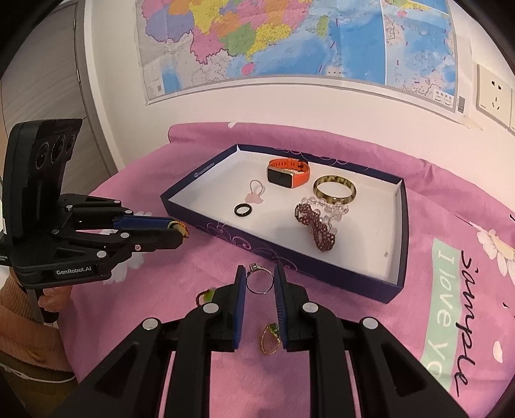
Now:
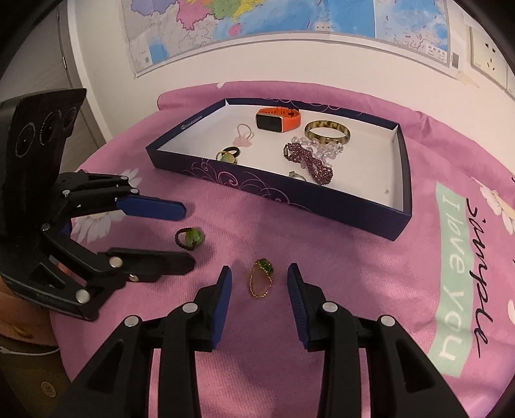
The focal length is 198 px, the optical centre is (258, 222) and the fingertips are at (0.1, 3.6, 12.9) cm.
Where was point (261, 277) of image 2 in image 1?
[270, 338]
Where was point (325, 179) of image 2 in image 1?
[327, 246]
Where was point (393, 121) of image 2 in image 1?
[397, 176]
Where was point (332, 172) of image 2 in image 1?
[334, 239]
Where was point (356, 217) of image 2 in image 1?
[354, 286]
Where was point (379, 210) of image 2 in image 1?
[374, 282]
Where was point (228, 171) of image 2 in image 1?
[242, 237]
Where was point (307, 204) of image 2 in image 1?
[312, 272]
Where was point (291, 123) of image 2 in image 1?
[301, 179]
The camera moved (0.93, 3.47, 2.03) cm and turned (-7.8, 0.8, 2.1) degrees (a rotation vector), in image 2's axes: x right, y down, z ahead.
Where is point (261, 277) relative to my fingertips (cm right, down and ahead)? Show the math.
Same point in image 1: (270, 338)
Lens distortion: too large to triangulate
Depth by eye ≈ 12.9 cm
Right of the camera = (x - centre x) × depth / focal length = (261 - 258) × 12.9 / 198 = 0.2 cm
Down from the camera = (y - centre y) × depth / focal length = (277 - 222) × 12.9 / 198 = 3.6 cm
From the fingertips = (right, down, depth) - fingertips = (0.2, 3.6, 12.9) - (0.1, 3.6, 12.9) = (0.1, 0.0, 0.0) cm
Would closing now pinch that exact spot? yes
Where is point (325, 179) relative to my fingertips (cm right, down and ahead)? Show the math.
Same point in image 1: (327, 246)
Lens distortion: too large to triangulate
Depth by eye ≈ 17.1 cm
Right of the camera ≈ 6.1 cm
Down from the camera ≈ -3.9 cm
From the fingertips = (right, down, depth) - fingertips = (6.1, -3.9, 17.1) - (0.1, 3.6, 12.9) = (6.0, -7.5, 4.2) cm
Would closing now pinch that exact spot? no
